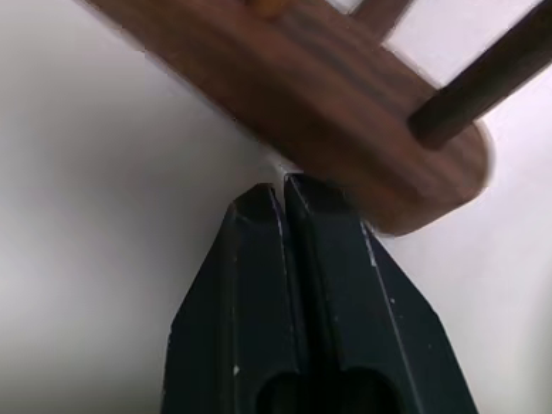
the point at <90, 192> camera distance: 9.9 centimeters
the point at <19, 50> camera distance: 10.3 centimeters
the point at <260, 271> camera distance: 6.9 centimeters
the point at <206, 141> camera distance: 11.0 centimeters
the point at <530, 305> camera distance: 12.2 centimeters
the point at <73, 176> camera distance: 9.9 centimeters
